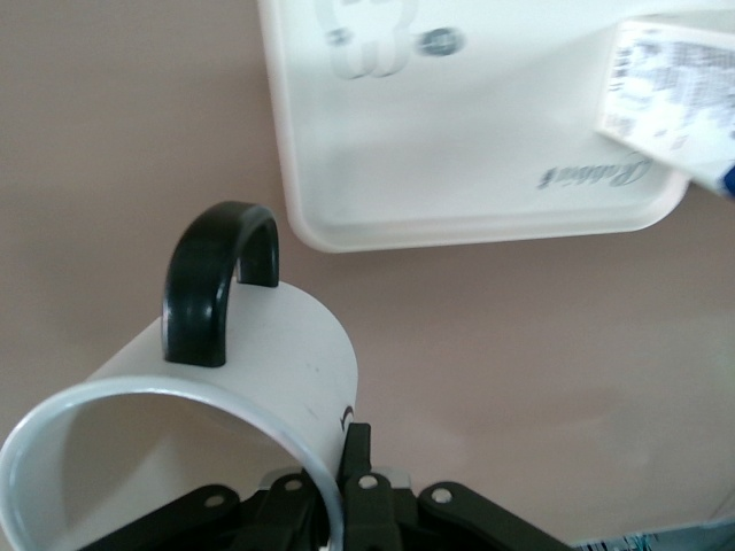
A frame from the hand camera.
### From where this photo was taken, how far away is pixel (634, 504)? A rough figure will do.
About 65 centimetres.

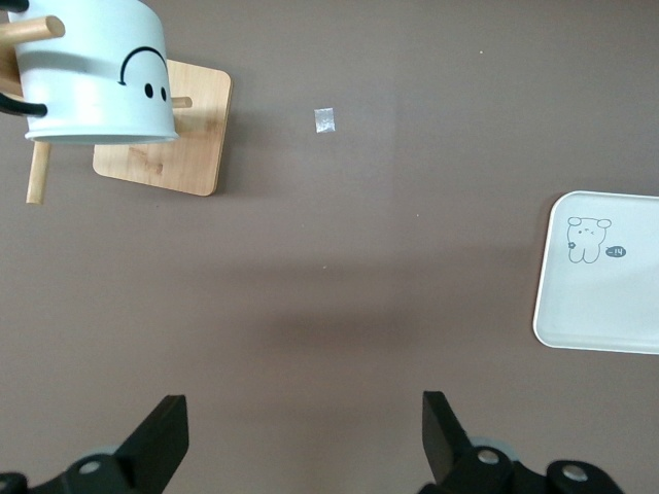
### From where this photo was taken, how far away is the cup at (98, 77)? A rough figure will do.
About 24 centimetres.

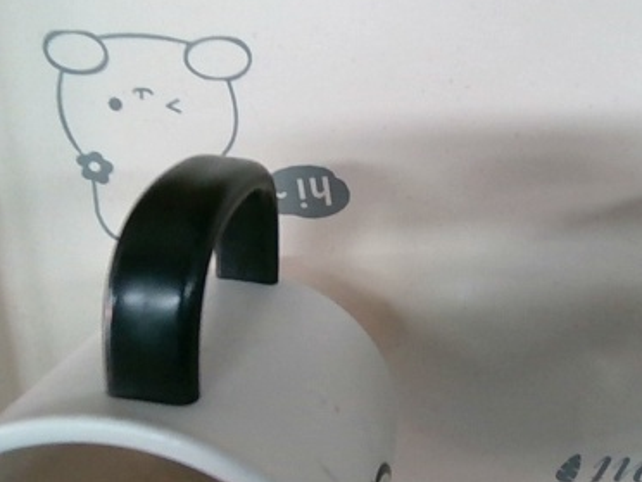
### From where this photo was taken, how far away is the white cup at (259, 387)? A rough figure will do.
About 13 centimetres.

